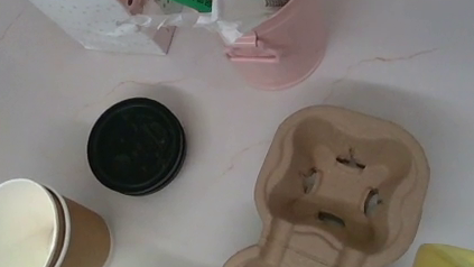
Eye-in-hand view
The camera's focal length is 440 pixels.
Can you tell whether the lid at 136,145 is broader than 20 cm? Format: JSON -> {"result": false}
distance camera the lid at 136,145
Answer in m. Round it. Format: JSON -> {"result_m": 0.42}
